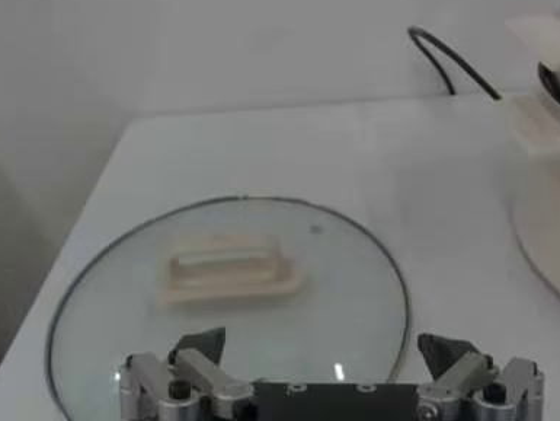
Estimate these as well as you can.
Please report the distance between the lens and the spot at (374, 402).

5.8 inches

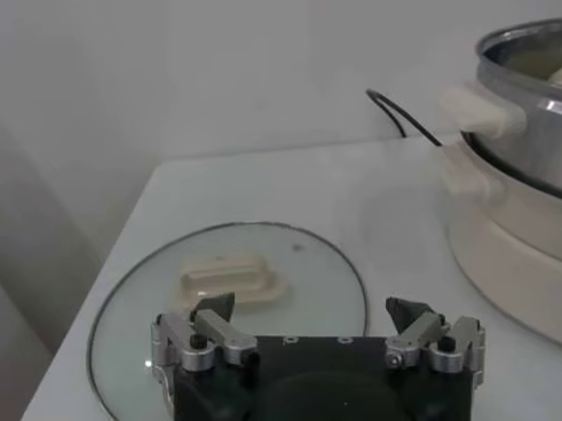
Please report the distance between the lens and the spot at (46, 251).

30.9 inches

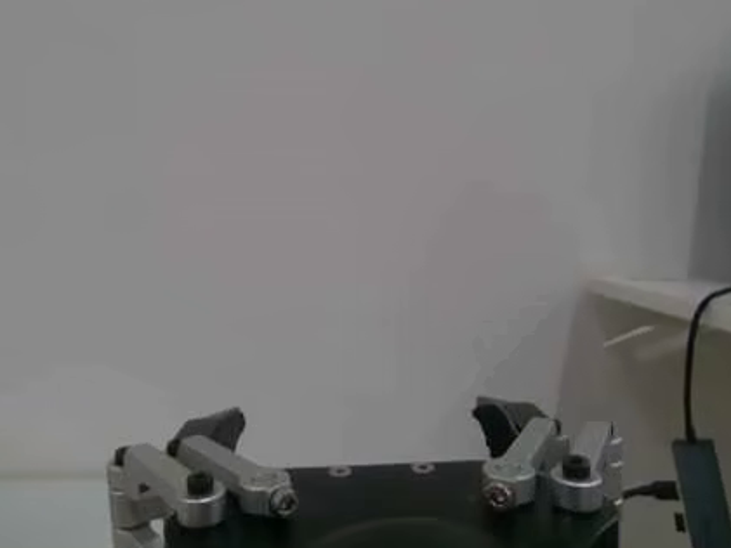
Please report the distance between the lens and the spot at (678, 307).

19.2 inches

